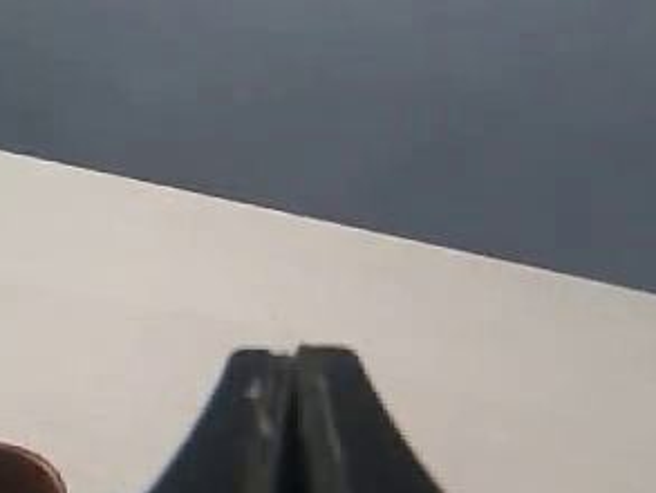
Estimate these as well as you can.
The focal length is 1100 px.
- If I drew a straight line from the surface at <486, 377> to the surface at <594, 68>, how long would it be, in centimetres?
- ~40.0 centimetres.
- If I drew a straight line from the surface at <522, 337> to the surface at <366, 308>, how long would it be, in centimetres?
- ~9.4 centimetres.
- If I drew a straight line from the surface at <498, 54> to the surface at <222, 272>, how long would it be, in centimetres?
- ~37.2 centimetres.
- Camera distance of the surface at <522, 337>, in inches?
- ~26.2 inches.
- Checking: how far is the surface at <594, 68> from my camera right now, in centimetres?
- ~92.7 centimetres.
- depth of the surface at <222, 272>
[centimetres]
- ~68.4 centimetres.
